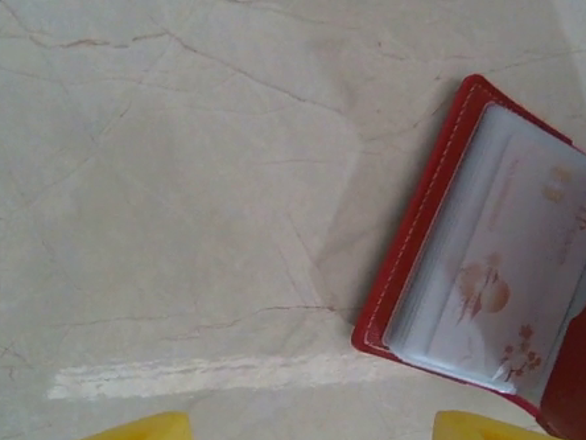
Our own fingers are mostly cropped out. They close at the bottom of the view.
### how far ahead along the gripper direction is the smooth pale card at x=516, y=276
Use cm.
9.9 centimetres in the pointing direction.

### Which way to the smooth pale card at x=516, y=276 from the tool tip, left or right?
Right, I think.

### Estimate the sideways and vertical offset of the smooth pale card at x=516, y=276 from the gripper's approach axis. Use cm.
Shift 7.7 centimetres to the right and 2.4 centimetres down.

